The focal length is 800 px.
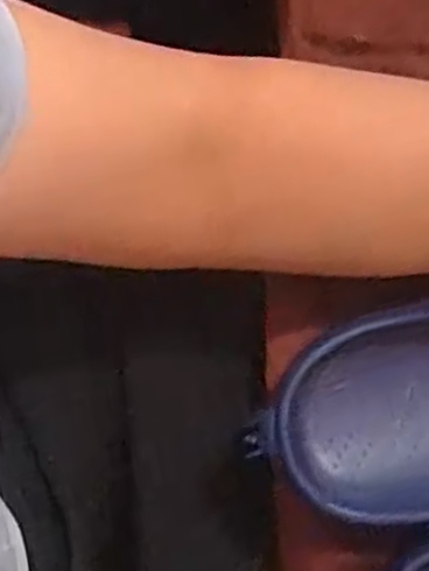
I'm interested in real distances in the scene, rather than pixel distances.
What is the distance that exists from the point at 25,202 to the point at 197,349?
15.7cm

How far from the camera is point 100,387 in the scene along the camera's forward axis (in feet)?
1.33

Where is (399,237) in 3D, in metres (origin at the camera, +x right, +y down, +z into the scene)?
(0.075, -0.019, 0.319)

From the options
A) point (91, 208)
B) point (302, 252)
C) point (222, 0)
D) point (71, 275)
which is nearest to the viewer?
point (91, 208)

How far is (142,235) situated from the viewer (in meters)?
0.31

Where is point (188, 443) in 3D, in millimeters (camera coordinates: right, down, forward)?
(-13, 80, 418)

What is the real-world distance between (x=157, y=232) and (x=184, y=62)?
0.07 m

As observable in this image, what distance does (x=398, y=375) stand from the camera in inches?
14.24

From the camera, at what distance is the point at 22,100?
0.26 m

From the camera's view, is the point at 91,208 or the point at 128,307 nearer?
the point at 91,208

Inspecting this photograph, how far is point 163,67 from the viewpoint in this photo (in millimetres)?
309

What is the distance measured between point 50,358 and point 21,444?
4.4 centimetres

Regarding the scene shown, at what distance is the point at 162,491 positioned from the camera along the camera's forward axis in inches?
16.43

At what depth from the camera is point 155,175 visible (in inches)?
11.43

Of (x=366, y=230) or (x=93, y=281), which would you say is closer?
(x=366, y=230)

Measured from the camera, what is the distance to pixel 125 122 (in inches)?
11.21

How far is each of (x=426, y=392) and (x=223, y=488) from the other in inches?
4.80

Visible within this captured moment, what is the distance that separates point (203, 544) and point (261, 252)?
172 mm

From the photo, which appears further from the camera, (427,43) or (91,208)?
(427,43)

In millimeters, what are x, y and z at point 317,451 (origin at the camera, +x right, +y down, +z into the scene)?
(44, 71, 347)

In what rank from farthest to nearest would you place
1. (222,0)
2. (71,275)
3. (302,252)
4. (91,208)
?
(222,0), (71,275), (302,252), (91,208)

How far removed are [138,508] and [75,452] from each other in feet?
0.14

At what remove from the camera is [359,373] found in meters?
0.36
